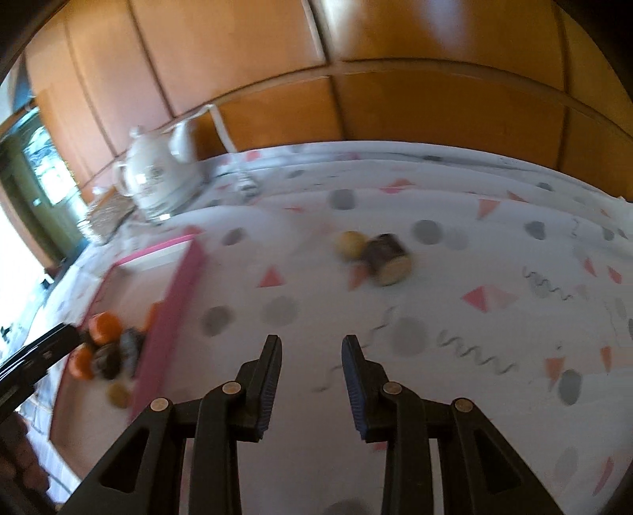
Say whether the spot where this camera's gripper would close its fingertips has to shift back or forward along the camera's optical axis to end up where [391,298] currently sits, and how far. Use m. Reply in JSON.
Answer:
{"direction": "forward", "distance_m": 0.055}

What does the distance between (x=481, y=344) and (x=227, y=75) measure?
52.1cm

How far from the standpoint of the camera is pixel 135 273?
0.969 ft

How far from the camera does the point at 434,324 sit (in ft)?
0.527

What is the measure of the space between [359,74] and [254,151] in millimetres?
227

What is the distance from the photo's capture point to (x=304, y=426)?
0.436 ft

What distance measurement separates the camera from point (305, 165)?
366mm

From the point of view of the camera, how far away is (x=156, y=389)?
15.8cm

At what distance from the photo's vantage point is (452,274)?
0.184 m

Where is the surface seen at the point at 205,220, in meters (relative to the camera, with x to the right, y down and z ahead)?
(-0.149, -0.078, 0.315)

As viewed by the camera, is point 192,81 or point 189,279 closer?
point 189,279

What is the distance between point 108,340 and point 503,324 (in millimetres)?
375

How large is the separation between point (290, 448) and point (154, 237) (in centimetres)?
35.8

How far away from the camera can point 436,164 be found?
284mm

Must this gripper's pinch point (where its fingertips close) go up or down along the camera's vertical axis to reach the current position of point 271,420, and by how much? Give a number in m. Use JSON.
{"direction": "down", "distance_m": 0.058}

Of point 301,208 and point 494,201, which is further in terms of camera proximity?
point 301,208

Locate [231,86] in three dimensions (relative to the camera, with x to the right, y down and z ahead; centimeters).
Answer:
(-14.4, -34.4, 32.7)

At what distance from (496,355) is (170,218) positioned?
0.464 m

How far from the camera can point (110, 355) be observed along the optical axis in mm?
176

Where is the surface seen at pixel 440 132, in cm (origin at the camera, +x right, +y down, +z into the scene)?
(19.7, -21.9, 28.4)

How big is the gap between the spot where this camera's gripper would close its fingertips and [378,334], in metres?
0.061

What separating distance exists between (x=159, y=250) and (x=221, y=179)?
0.222m

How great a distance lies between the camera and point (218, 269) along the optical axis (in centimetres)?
24.6

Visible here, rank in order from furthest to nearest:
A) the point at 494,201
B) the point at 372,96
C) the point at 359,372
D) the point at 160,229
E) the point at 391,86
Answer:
the point at 160,229
the point at 372,96
the point at 391,86
the point at 494,201
the point at 359,372

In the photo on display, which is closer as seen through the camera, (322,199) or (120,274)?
(322,199)

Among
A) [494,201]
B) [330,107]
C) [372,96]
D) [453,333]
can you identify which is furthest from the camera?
[330,107]

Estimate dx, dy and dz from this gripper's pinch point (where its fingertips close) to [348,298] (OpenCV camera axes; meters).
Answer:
(0.029, -0.019, 0.064)
